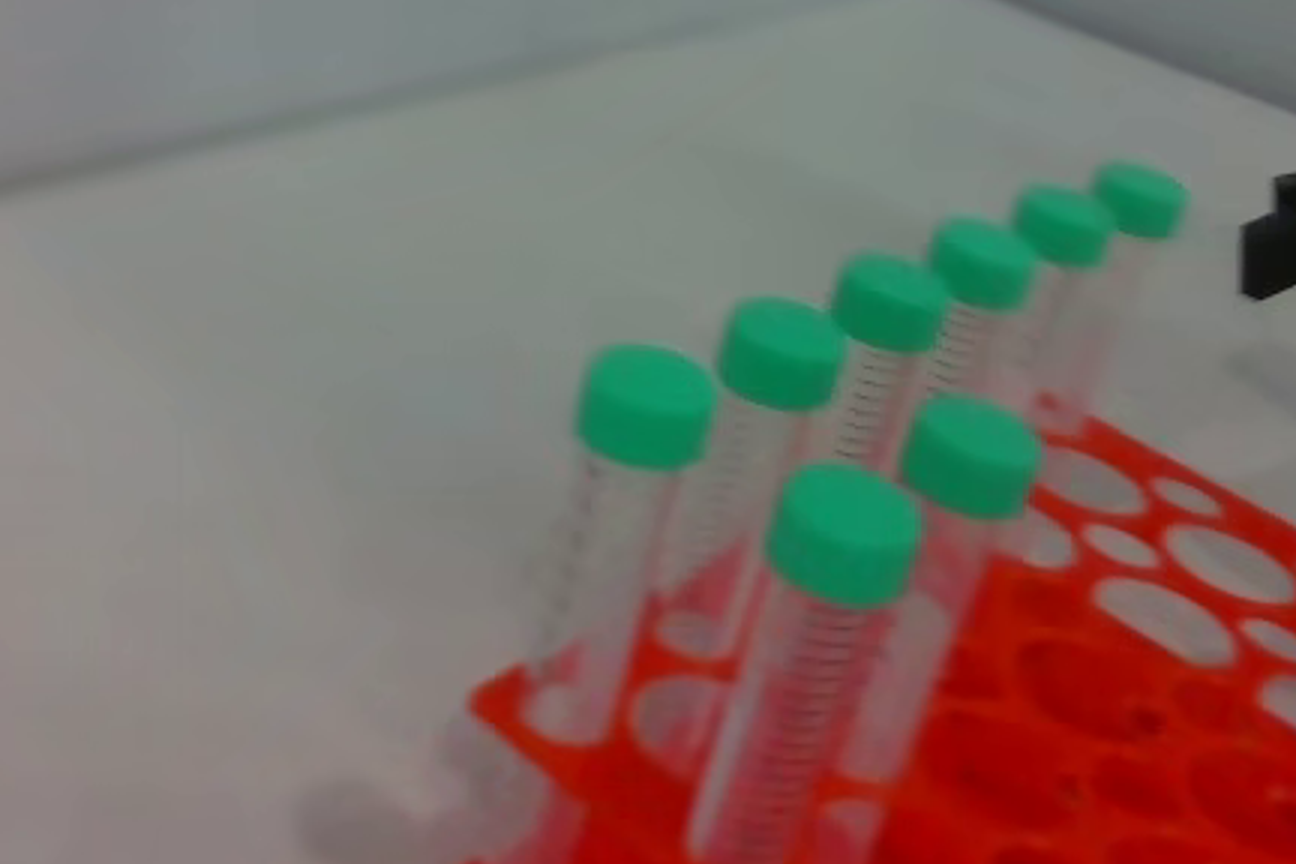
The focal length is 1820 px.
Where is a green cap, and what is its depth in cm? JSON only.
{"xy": [847, 532], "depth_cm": 25.6}
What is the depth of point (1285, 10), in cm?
92.0
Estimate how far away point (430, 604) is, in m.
0.410
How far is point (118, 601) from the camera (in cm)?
38.7
